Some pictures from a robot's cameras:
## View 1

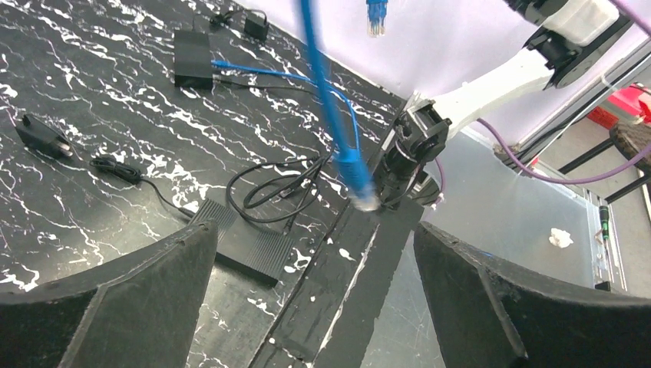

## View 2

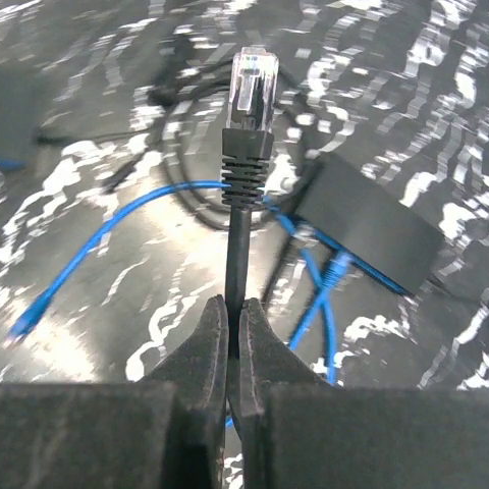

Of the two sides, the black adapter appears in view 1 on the left.
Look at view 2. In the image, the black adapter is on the right.
